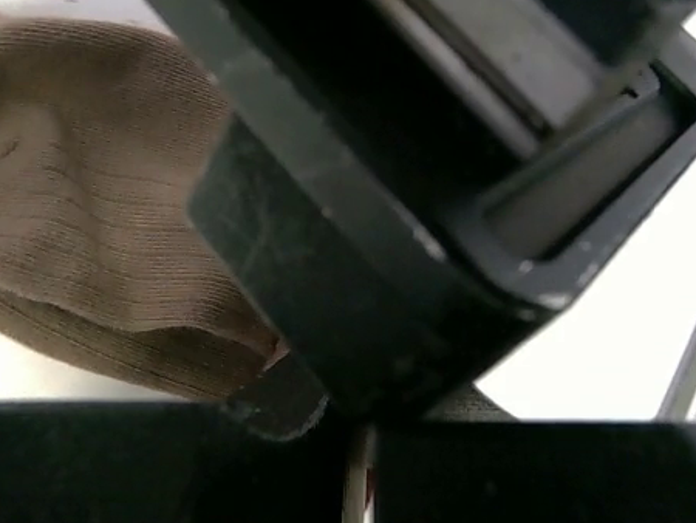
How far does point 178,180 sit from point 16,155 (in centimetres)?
3.5

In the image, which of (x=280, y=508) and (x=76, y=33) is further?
(x=76, y=33)

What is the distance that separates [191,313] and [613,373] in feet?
0.54

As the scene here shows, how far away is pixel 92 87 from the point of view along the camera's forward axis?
0.15m

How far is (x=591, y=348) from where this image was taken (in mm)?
225

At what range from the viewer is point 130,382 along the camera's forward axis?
151 millimetres

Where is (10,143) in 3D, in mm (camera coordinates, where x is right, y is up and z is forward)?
(-76, 27, 142)

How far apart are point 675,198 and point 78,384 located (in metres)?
0.24

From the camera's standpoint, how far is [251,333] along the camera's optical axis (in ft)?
0.51

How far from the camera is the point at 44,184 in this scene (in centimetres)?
14.3

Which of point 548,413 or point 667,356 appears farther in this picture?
point 667,356

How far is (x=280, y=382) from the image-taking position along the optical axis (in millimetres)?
87

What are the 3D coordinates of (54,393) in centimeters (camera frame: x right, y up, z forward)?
(-6.6, -3.0, 14.4)

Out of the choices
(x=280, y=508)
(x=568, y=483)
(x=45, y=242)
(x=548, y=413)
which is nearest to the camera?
(x=568, y=483)

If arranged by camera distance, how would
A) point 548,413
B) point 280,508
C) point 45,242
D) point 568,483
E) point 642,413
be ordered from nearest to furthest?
1. point 568,483
2. point 280,508
3. point 45,242
4. point 548,413
5. point 642,413

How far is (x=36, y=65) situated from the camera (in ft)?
0.47

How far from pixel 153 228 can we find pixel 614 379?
178 millimetres

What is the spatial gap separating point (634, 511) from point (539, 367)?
19.1 cm

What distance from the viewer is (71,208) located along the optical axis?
0.14 meters

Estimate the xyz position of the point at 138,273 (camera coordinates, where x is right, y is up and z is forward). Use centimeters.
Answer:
(-4.9, -0.2, 14.8)

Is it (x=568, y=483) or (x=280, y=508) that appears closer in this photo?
(x=568, y=483)

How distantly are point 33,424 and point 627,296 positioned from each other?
9.49 inches

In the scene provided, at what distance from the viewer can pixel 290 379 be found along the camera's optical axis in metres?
0.09
